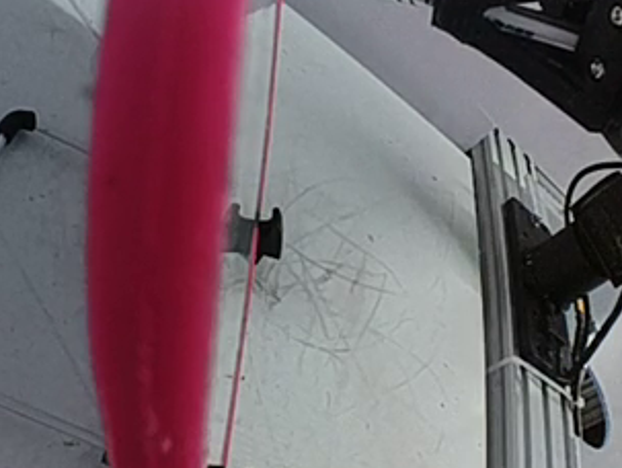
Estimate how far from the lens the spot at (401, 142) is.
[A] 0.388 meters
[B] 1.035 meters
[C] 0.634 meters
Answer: [C]
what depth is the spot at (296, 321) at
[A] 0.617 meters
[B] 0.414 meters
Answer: [B]
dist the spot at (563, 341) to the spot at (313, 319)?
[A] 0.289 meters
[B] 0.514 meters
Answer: [A]
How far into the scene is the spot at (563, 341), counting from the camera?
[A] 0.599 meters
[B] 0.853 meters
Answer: [A]
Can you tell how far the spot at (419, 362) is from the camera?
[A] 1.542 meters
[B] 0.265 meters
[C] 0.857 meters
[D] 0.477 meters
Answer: [D]
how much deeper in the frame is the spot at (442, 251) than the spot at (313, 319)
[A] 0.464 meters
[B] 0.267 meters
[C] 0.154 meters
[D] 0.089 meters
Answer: [C]
